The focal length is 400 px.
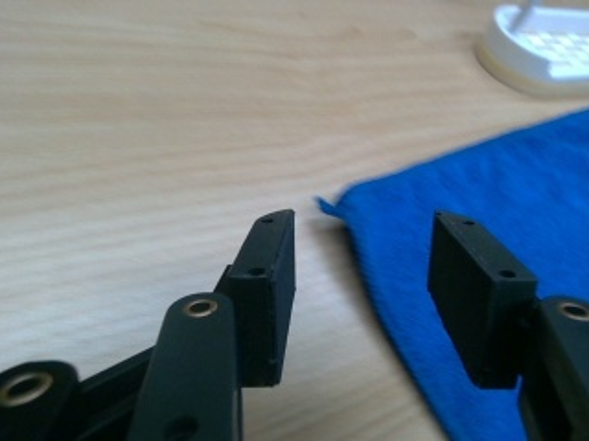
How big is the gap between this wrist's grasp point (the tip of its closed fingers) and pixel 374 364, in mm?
49

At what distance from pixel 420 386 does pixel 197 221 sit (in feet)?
0.323

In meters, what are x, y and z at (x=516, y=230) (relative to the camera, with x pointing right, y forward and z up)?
(0.104, 0.179, -0.005)

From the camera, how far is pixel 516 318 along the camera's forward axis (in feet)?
0.226

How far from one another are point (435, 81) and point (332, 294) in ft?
0.528

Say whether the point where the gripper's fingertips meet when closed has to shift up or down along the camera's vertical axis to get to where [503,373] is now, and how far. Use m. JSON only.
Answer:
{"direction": "down", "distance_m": 0.022}

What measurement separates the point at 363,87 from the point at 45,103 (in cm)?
14.9

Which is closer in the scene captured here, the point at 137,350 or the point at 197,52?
the point at 137,350

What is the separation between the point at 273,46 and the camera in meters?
0.220

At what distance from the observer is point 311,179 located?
0.573ft

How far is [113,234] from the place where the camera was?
0.142 meters

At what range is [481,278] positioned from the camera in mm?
72

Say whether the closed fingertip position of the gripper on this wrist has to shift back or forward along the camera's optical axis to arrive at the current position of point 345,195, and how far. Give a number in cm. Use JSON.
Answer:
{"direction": "forward", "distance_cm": 5.2}

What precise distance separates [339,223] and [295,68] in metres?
0.096

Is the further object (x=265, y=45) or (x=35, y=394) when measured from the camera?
(x=265, y=45)

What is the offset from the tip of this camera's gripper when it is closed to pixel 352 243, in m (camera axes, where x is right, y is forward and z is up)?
(0.005, 0.049, -0.002)

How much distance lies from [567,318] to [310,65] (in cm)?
19.0

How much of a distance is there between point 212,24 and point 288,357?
18.0cm

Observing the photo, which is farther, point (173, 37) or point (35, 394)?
point (173, 37)

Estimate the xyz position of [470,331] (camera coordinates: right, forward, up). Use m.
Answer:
(0.035, 0.076, -0.022)

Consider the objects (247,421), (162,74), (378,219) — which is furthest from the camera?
(162,74)

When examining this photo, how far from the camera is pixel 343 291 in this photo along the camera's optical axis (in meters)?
0.148

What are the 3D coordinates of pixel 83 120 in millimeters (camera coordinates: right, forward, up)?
(-84, 167, 40)

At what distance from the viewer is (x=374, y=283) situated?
148mm

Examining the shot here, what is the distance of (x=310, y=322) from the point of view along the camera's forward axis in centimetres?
13.9

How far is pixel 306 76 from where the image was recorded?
0.211 m

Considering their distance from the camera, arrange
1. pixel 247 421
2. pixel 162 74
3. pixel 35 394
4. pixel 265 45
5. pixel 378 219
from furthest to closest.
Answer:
pixel 265 45
pixel 162 74
pixel 378 219
pixel 247 421
pixel 35 394
